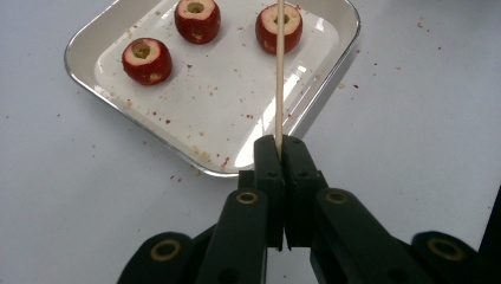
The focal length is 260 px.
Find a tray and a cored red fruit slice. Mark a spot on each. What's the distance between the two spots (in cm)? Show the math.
Tray: at (206, 111), depth ≈ 15.9 cm
Cored red fruit slice: at (147, 60), depth ≈ 15.1 cm
Difference across the image ≈ 4.5 cm
Depth difference = 15.9 - 15.1 = 0.8 cm
Straight-line distance = √(difference across the image² + depth difference²) = √(4.5² + 0.8²) = 4.6 cm
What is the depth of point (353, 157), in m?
0.150
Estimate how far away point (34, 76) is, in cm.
17.3
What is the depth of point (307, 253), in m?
0.131
